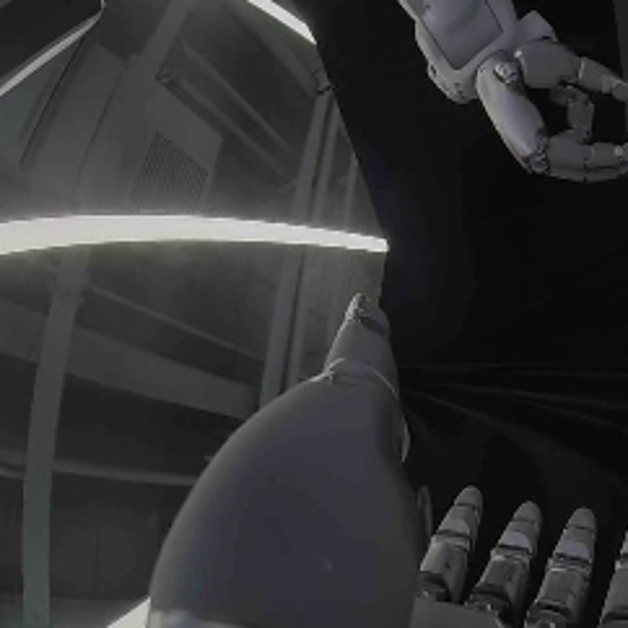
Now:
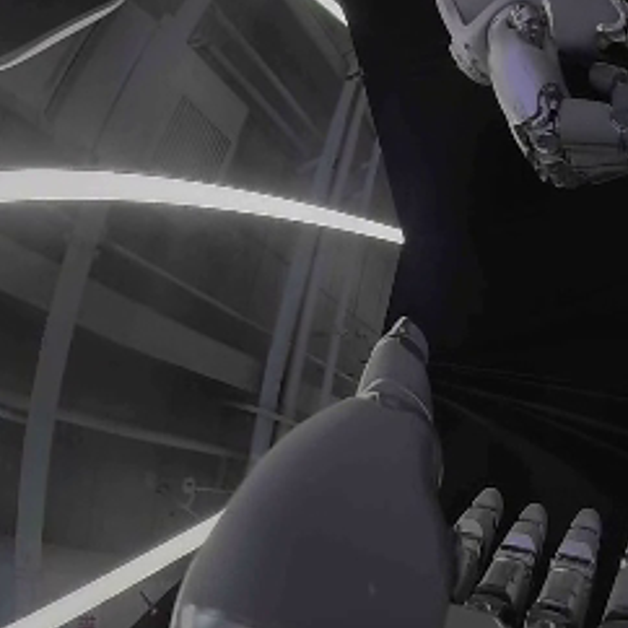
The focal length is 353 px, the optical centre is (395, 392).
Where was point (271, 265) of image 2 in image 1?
[257, 291]
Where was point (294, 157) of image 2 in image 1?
[272, 179]
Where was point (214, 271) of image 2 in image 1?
[200, 303]
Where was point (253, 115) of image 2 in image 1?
[227, 142]
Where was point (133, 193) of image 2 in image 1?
[113, 234]
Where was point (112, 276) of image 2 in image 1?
[99, 320]
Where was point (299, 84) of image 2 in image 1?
[271, 107]
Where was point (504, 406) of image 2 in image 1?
[503, 399]
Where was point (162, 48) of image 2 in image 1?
[132, 87]
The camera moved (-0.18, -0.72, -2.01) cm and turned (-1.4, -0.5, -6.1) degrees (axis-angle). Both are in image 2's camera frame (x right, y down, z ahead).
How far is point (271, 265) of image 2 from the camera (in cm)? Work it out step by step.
In image 1: (257, 291)
Lens distortion: too large to triangulate
Depth by eye ≈ 244.8 cm
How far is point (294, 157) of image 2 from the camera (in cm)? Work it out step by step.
In image 1: (272, 179)
Lens distortion: too large to triangulate
Depth by eye ≈ 260.7 cm
